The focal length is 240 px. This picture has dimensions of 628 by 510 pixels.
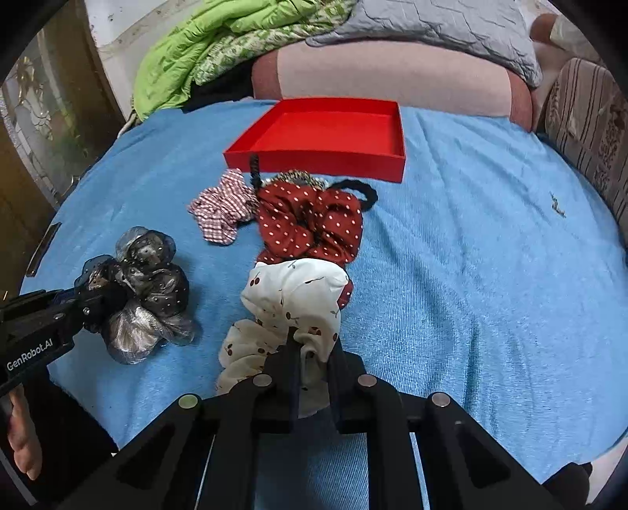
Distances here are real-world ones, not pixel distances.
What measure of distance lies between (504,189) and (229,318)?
0.36 meters

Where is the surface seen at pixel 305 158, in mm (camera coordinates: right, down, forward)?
(-5, -135, 269)

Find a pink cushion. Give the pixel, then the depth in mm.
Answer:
(392,79), 420 mm

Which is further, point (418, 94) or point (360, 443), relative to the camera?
point (418, 94)

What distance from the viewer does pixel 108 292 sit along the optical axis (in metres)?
0.12

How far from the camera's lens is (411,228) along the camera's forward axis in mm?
217

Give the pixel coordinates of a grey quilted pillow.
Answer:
(451,28)

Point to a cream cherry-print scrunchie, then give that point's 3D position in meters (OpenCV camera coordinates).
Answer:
(298, 290), at (-0.005, 0.009, 0.109)

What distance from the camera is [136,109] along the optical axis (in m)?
0.56

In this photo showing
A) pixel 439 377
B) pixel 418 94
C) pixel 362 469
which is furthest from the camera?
pixel 418 94

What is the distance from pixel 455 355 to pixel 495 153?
1.211ft

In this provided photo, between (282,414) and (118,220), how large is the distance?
0.39 meters

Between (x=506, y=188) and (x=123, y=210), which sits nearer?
(x=506, y=188)

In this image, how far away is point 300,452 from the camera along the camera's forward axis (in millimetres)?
120

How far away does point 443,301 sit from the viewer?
16.5 cm

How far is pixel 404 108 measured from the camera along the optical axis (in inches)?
16.73

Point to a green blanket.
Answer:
[188, 51]

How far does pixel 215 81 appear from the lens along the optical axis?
521 mm

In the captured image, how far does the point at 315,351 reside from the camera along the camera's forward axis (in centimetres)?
9.6

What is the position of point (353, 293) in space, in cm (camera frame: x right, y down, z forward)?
(3.4, 1.8, 18.2)

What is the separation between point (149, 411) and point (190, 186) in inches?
11.64
